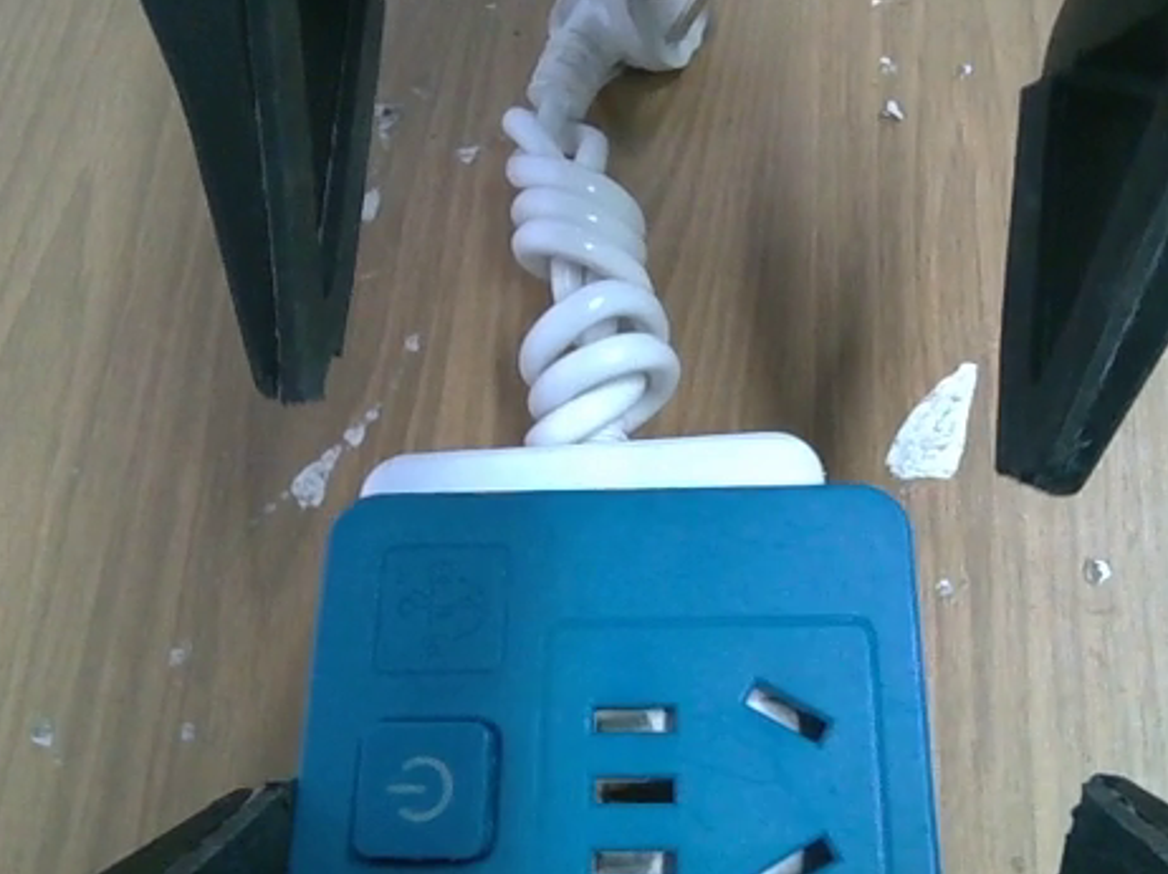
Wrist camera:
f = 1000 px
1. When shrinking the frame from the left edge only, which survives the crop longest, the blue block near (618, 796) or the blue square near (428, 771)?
the blue block
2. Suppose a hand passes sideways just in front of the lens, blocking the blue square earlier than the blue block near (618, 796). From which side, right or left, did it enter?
left
